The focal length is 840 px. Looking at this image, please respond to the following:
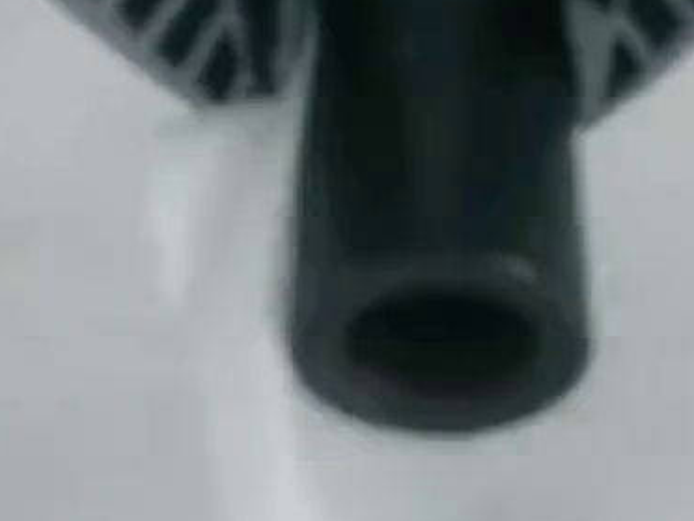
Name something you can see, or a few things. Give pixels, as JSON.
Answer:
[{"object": "black sleeve", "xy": [437, 230]}]

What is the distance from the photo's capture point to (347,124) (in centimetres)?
10.4

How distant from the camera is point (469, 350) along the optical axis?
0.379 ft

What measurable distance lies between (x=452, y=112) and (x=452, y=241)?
0.017 metres

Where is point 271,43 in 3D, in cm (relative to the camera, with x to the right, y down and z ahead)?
(-1.0, -2.8, 11.0)

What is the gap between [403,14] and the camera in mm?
106

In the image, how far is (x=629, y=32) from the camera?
9.9cm

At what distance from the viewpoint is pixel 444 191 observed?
9.6 cm

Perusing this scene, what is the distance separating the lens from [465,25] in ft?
0.341

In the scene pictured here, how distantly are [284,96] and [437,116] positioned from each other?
0.028 meters

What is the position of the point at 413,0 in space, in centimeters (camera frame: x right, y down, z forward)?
(0.8, -3.2, 10.6)

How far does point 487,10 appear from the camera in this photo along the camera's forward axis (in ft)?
0.345

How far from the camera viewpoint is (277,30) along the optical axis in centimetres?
11.0
